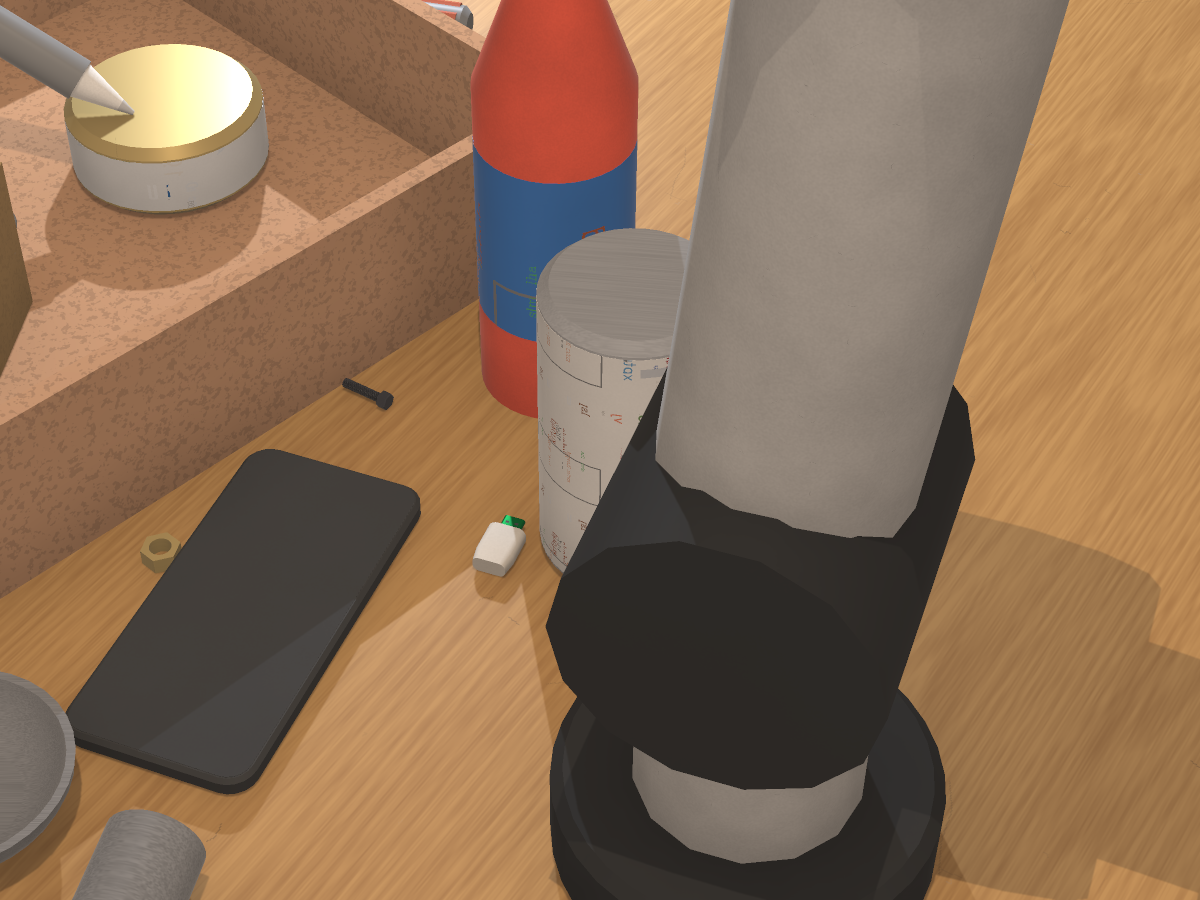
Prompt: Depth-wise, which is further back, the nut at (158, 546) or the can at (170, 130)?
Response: the can

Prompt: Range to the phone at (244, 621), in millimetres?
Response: 777 mm

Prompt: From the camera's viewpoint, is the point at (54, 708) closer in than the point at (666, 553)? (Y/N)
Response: N

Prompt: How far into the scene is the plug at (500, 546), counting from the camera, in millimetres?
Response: 805 mm

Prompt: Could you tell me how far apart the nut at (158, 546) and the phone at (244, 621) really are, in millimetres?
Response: 55 mm

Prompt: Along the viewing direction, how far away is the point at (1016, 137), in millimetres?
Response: 498 mm

